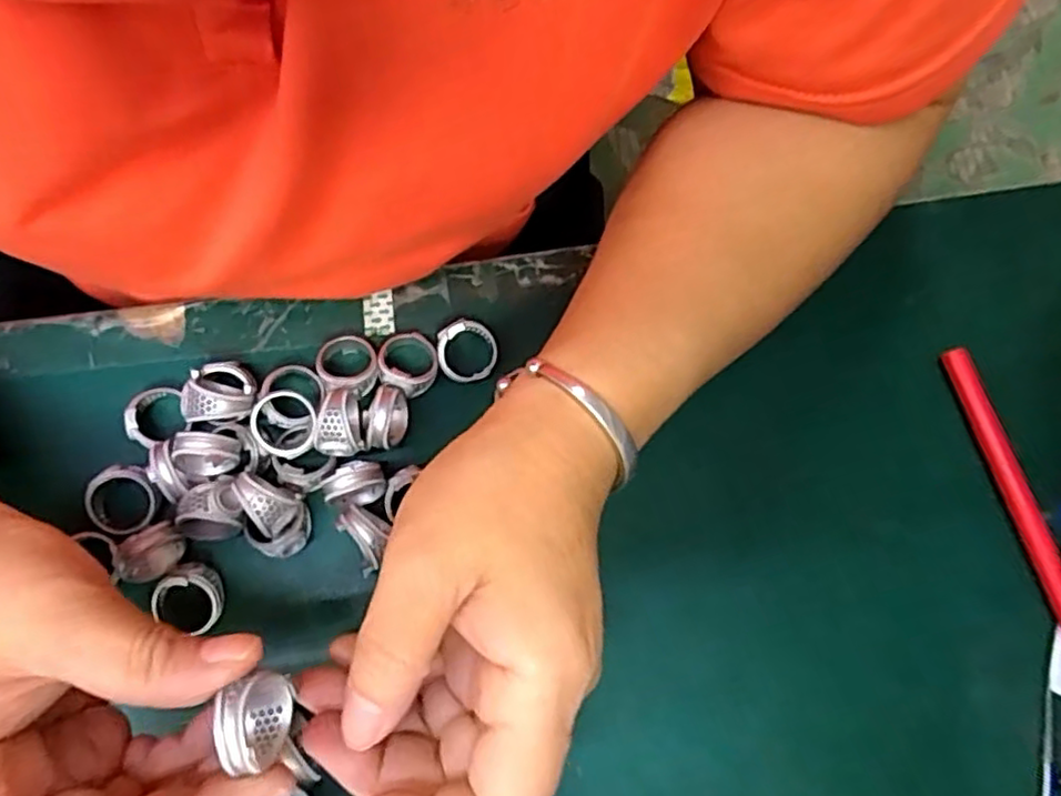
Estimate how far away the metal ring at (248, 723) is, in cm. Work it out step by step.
Edge pixels: (255, 671), (255, 775)
Actual size ≈ 2.8 cm
Apparent size = 775 − 671 = 104 px
Focal length ≈ 720 px
Depth = focal length × actual size / apparent size = 720 × 2.8 / 104 = 19.4 cm
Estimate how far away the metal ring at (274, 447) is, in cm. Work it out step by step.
Edge pixels: (288, 390), (288, 460)
Actual size ≈ 2.7 cm
Apparent size = 460 − 390 = 70 px
Depth = focal length × actual size / apparent size = 720 × 2.7 / 70 = 27.8 cm
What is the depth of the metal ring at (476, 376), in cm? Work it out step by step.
Edge pixels: (466, 318), (466, 384)
Actual size ≈ 2.7 cm
Apparent size = 384 − 318 = 66 px
Depth = focal length × actual size / apparent size = 720 × 2.7 / 66 = 29.5 cm
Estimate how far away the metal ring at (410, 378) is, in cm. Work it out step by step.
Edge pixels: (411, 331), (411, 398)
Actual size ≈ 2.7 cm
Apparent size = 398 − 331 = 67 px
Depth = focal length × actual size / apparent size = 720 × 2.7 / 67 = 29.0 cm
